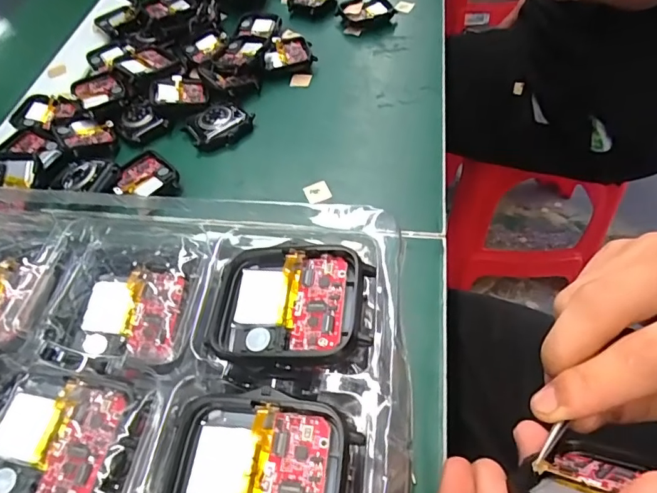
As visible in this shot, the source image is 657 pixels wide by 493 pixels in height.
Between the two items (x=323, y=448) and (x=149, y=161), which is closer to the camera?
(x=323, y=448)

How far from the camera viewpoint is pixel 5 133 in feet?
1.150

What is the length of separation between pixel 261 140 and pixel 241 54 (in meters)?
0.083

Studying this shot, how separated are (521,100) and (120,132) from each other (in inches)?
20.43

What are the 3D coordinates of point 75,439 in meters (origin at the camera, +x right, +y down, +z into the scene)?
(-0.072, 0.055, 0.136)

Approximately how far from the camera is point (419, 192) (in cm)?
30.2

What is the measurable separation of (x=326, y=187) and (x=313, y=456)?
0.692 feet

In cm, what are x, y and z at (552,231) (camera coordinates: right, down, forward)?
(56.1, -3.7, 119.1)

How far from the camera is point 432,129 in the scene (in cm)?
33.1

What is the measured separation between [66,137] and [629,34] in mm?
547

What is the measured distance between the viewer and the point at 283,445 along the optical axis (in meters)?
0.117

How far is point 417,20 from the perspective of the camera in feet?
1.331

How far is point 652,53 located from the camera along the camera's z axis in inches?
19.74

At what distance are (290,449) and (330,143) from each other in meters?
0.247

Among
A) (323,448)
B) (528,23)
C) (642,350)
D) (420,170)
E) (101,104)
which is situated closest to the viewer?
(323,448)

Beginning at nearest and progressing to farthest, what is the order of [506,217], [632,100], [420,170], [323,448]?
[323,448]
[420,170]
[632,100]
[506,217]

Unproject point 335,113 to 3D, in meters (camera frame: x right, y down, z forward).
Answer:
(0.005, -0.099, 0.353)

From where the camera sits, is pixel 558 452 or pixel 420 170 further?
pixel 420 170

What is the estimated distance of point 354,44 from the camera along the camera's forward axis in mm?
400

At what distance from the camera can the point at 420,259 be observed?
26.9cm

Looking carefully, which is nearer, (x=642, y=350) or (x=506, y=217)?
(x=642, y=350)

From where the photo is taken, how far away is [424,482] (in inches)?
8.02

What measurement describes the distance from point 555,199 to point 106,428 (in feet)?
4.191
